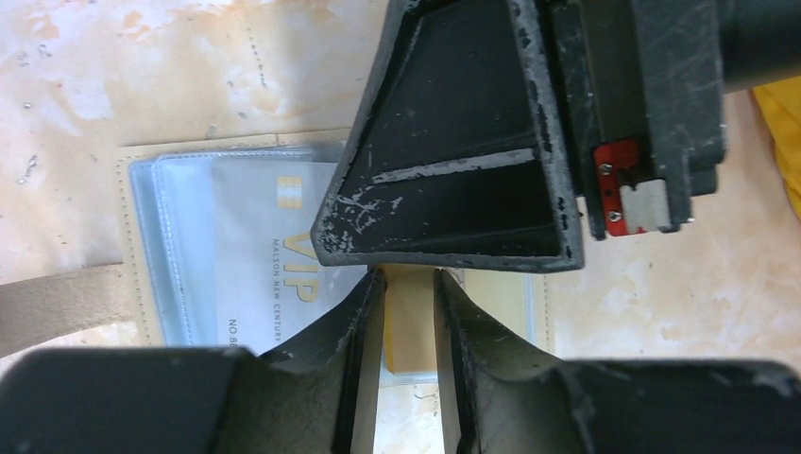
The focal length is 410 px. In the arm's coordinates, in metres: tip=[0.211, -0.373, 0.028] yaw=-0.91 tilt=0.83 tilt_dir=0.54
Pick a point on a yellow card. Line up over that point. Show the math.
Yellow card: pixel (410, 322)
Where the gripper would land: (402, 273)
Offset right in the image ≈ 0.002 m
Offset up in the image ≈ -0.017 m
Image right, in the arm's axes = (cos(yaw), sin(yaw)) = (cos(-0.91), sin(-0.91)) = (0.614, -0.790)
Image up, in the arm's axes = (-sin(yaw), cos(yaw)) = (0.790, 0.614)
Move = offset right × image right + offset up × image up = 0.002 × (0.614, -0.790) + (-0.017) × (0.790, 0.614) = (-0.012, -0.012) m
Goal = tip + move = (0.211, -0.373) + (-0.012, -0.012) = (0.199, -0.385) m
Length of the move = √((-0.012)² + (-0.012)²) = 0.017 m
Already lined up (within 0.02 m)? 0.017 < 0.02, so yes
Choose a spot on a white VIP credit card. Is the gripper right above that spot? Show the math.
White VIP credit card: pixel (255, 246)
Where the gripper would land: (402, 273)
Offset right in the image ≈ -0.054 m
Offset up in the image ≈ 0.012 m
Image right, in the arm's axes = (cos(yaw), sin(yaw)) = (cos(-0.91), sin(-0.91)) = (0.614, -0.790)
Image up, in the arm's axes = (-sin(yaw), cos(yaw)) = (0.790, 0.614)
Move = offset right × image right + offset up × image up = -0.054 × (0.614, -0.790) + 0.012 × (0.790, 0.614) = (-0.024, 0.050) m
Goal = tip + move = (0.211, -0.373) + (-0.024, 0.050) = (0.187, -0.323) m
Length of the move = √((-0.024)² + 0.050²) = 0.055 m
Lined up (within 0.02 m)? 0.055 ≥ 0.02, so no
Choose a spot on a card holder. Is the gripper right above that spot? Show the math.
Card holder: pixel (171, 236)
Where the gripper would land: (402, 273)
Offset right in the image ≈ -0.082 m
Offset up in the image ≈ 0.015 m
Image right, in the arm's axes = (cos(yaw), sin(yaw)) = (cos(-0.91), sin(-0.91)) = (0.614, -0.790)
Image up, in the arm's axes = (-sin(yaw), cos(yaw)) = (0.790, 0.614)
Move = offset right × image right + offset up × image up = -0.082 × (0.614, -0.790) + 0.015 × (0.790, 0.614) = (-0.038, 0.074) m
Goal = tip + move = (0.211, -0.373) + (-0.038, 0.074) = (0.173, -0.299) m
Length of the move = √((-0.038)² + 0.074²) = 0.083 m
Lined up (within 0.02 m)? 0.083 ≥ 0.02, so no
